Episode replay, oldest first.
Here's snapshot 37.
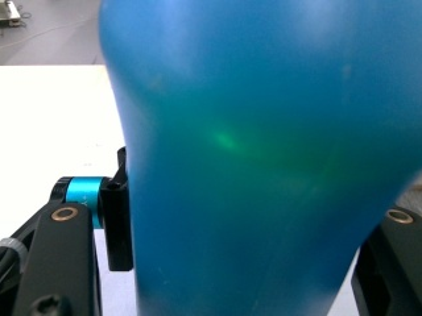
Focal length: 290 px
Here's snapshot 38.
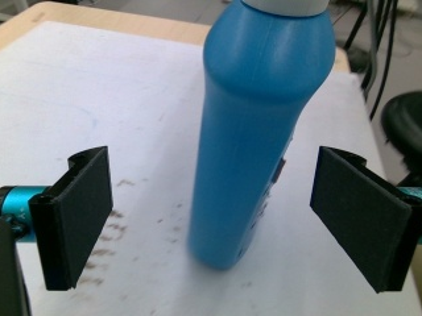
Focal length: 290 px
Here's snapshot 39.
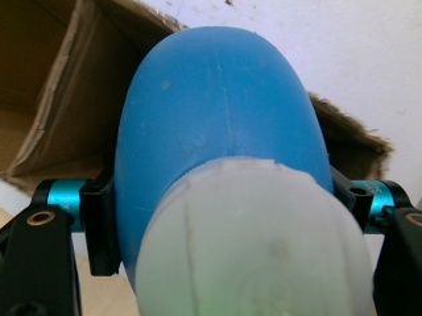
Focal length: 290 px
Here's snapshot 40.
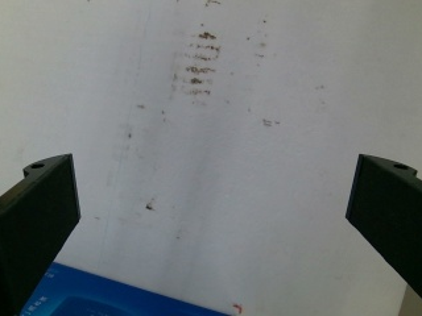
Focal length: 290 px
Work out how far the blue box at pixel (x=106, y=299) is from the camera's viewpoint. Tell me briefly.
I'd say 26.2 cm.
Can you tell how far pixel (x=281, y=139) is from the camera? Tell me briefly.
Approximately 28.3 cm.
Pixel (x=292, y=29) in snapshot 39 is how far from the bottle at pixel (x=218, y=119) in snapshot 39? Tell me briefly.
That's roughly 24.3 cm.
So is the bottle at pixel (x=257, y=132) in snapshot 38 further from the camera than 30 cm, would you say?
no
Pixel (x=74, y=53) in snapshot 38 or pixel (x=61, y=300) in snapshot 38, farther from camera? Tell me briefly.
The more distant is pixel (x=74, y=53) in snapshot 38.
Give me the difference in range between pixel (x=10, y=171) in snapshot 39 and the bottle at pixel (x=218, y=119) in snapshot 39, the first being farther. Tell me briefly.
Pixel (x=10, y=171) in snapshot 39 sits 5.2 cm further back.
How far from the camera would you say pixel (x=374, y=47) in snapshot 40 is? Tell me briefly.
Depth: 27.6 cm.
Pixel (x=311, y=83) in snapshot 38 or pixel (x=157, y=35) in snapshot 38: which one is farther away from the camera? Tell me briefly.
Pixel (x=157, y=35) in snapshot 38 is the farther one.
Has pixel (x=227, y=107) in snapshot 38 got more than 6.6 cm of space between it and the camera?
yes
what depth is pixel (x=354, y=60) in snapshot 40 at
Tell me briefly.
About 27.7 cm from the camera.
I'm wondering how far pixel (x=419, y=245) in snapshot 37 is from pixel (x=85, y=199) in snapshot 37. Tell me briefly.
My estimate is 8.7 cm.
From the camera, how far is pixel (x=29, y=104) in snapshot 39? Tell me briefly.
26.4 cm from the camera.
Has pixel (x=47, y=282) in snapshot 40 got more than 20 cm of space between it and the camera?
yes
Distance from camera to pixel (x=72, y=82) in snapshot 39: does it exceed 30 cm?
no
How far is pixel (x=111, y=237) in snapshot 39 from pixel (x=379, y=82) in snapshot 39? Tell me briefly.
Around 29.2 cm.
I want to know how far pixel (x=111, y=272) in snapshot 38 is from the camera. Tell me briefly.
It's roughly 20.1 cm from the lens.
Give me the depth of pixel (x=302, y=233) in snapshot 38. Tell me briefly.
About 24.3 cm from the camera.
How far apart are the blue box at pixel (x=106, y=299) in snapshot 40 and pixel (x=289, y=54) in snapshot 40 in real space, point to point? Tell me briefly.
approx 29.0 cm
